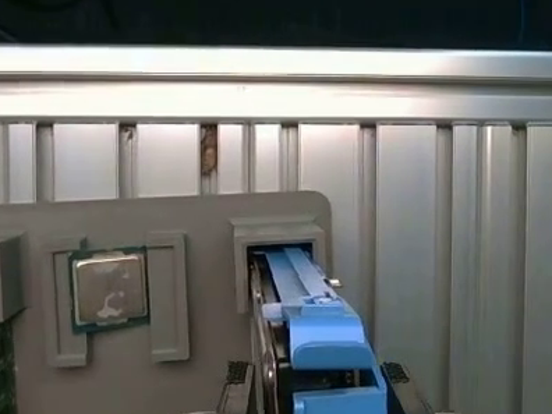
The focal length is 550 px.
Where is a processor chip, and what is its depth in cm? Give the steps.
Pixel: (109, 279)
Edges: (106, 251), (111, 327)
Size in the image = sqrt((111 - 106)**2 + (327 - 251)**2) = 76 px
Actual size ~ 3.6 cm
Depth = focal length * actual size / size in the image = 550 * 3.6 / 76 = 26.1 cm
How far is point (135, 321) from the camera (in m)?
0.26
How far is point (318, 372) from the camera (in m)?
0.12
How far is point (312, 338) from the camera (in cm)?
11.6
